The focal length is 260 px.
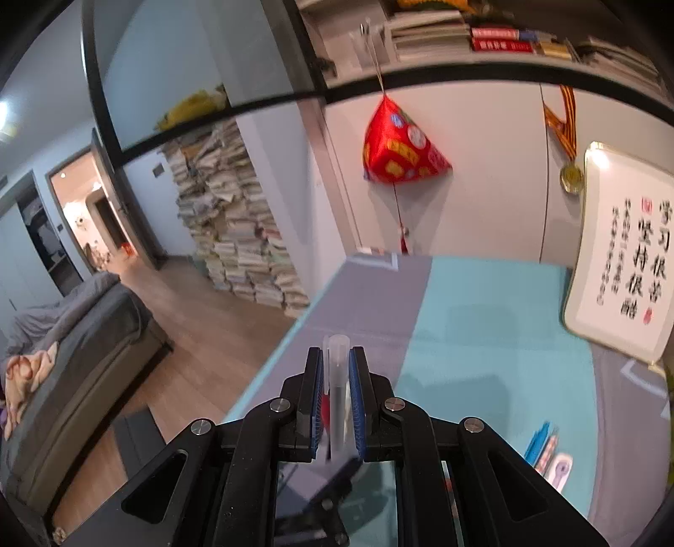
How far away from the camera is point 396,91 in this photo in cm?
43.2

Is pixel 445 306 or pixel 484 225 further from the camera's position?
pixel 484 225

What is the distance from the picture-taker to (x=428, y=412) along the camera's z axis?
23.4 centimetres

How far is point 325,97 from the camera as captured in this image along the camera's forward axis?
21.07 inches

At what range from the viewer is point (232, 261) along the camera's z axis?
1.306 m

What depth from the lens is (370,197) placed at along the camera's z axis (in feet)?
2.139

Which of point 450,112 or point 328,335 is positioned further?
point 450,112

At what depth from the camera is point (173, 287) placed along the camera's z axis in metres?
2.025

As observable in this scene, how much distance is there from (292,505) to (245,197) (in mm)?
977

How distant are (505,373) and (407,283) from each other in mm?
212

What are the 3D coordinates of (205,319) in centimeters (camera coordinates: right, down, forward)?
(-79.8, 19.9, 145.2)

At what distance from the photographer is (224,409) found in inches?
35.64

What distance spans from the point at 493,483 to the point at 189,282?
2.330m

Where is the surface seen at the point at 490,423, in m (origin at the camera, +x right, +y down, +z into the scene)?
(0.154, 0.136, 0.199)

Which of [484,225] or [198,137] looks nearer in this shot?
[484,225]

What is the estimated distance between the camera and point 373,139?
1.410 ft

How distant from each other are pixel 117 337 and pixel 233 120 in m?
1.150
